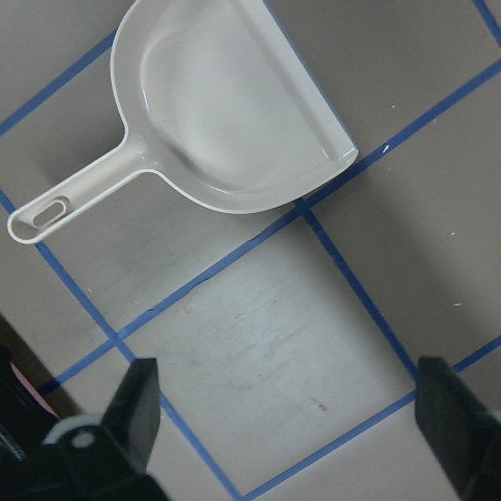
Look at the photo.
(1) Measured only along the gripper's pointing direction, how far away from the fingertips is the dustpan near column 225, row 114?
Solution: Something like 33.5cm.
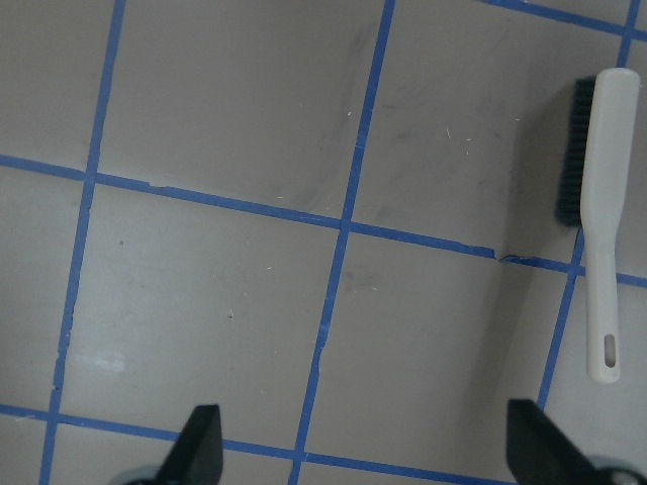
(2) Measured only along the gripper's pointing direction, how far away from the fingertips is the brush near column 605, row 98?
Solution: Something like 26.8cm.
